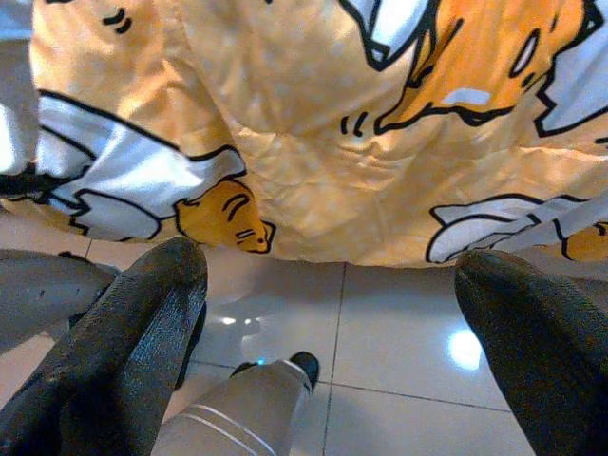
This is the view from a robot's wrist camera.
Q1. I'm trying to tell which is farther from the camera, the draped blanket seen at x=313, y=123 or the point at x=348, y=297.
(A) the draped blanket seen at x=313, y=123
(B) the point at x=348, y=297
A1. B

Q2. Of the point at x=275, y=94 and the point at x=274, y=19, which sits deeper in the scene?
(A) the point at x=274, y=19
(B) the point at x=275, y=94
A2. B

Q3. What's the distance to the point at x=408, y=253 from the camera position?
(A) 45.3 cm
(B) 91.2 cm
(C) 183.5 cm
(D) 22.5 cm
A3. A

